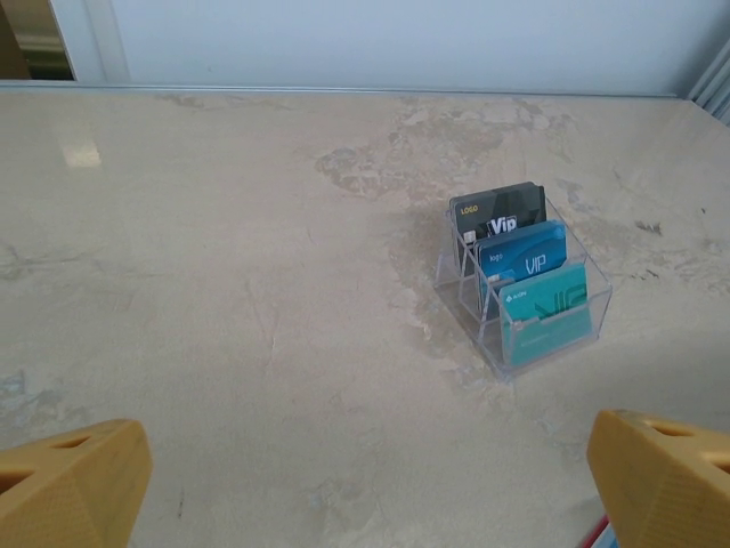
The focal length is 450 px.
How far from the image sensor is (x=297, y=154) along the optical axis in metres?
0.464

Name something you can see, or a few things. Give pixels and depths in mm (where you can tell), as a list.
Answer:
- clear rack (598, 303)
- table (229, 285): 341 mm

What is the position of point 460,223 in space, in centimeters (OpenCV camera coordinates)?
(7.4, -3.6, 33.2)

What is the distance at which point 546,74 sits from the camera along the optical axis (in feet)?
2.406

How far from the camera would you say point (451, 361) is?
0.327 meters

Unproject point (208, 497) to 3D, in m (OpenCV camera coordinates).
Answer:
(-0.085, 0.125, 0.245)

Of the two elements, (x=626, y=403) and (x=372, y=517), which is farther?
(x=626, y=403)

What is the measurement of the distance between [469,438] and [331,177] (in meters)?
0.276

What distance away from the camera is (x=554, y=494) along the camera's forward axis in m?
0.274

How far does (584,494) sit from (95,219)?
413 mm

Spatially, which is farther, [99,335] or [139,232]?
[139,232]

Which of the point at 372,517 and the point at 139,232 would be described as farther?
the point at 139,232

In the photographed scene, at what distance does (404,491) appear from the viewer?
263 millimetres

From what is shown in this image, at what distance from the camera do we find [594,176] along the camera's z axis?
1.727ft

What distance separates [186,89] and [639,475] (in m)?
0.561

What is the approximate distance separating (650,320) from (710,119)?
50.7 cm

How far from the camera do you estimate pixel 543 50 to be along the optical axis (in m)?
0.697

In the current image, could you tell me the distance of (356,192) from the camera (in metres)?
0.438
